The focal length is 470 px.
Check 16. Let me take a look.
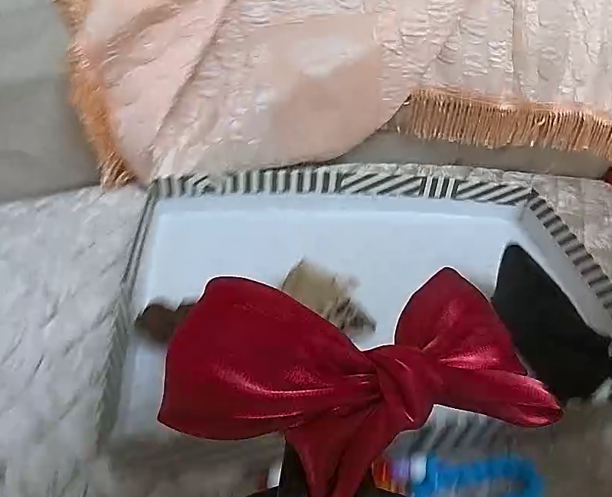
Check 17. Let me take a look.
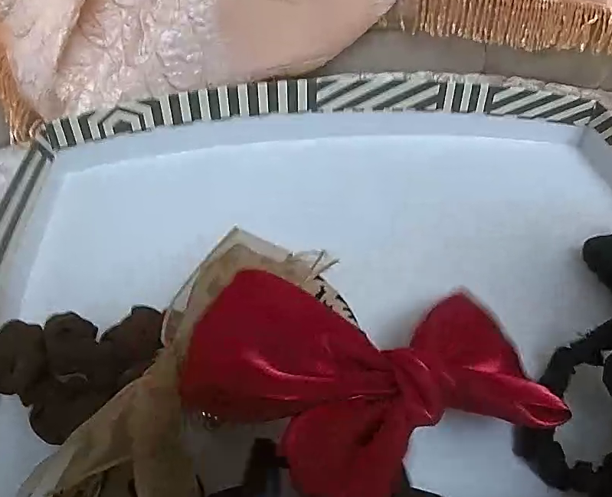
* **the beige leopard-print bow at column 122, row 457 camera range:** 9.8 centimeters
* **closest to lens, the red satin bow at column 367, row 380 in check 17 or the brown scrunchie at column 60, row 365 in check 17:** The red satin bow
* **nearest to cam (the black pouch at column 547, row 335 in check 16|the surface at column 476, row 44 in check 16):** The black pouch at column 547, row 335 in check 16
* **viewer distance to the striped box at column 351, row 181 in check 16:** 37.8 centimeters
